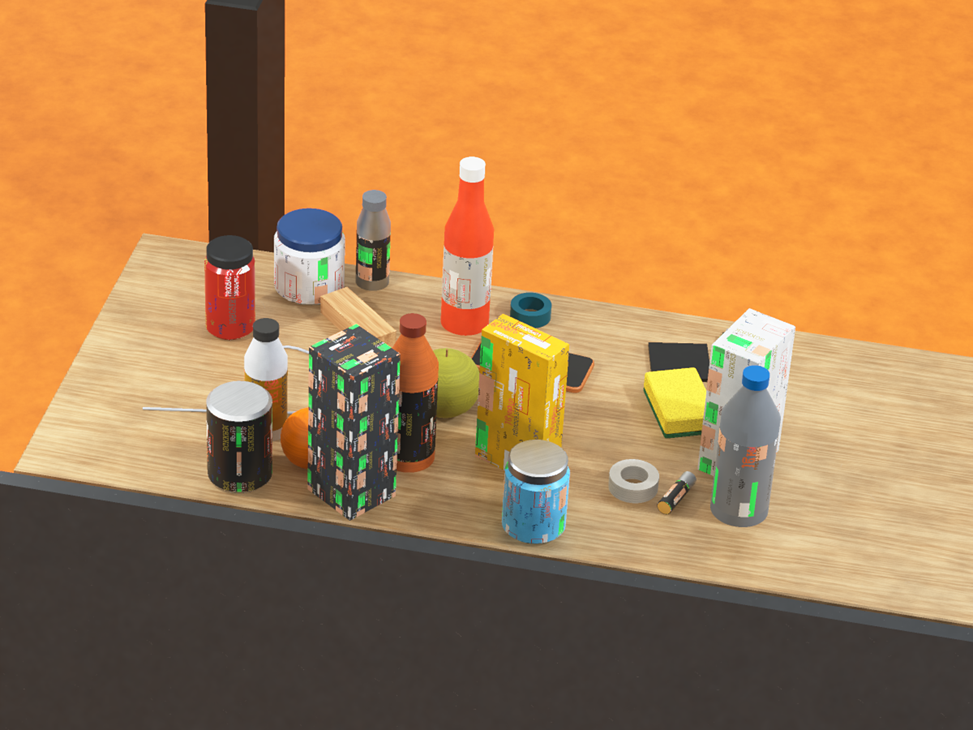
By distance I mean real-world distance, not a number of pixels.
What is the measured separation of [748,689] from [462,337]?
2.514 ft

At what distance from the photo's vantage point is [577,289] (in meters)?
5.00

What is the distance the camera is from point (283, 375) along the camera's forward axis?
319.6 centimetres

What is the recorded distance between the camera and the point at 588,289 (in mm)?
5004

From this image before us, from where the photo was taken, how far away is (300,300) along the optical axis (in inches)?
136.03

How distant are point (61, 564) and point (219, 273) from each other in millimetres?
551

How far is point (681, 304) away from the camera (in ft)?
16.33

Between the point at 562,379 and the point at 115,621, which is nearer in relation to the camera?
the point at 115,621

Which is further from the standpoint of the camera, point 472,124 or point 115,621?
point 472,124

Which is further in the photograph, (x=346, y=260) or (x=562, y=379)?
(x=346, y=260)

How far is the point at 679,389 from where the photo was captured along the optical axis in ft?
10.86

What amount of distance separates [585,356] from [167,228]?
1.87 meters

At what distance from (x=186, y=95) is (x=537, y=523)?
2.58 m

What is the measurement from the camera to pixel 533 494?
306.2cm

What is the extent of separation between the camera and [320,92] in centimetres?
551.6

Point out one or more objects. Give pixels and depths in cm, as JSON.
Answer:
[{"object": "jar", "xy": [229, 287], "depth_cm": 334.5}, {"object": "bottle", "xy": [468, 255], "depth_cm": 335.8}]

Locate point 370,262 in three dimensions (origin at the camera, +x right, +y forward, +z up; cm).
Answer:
(-14.5, 347.2, 12.8)

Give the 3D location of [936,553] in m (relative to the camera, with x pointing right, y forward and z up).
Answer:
(0.506, 3.130, -0.212)
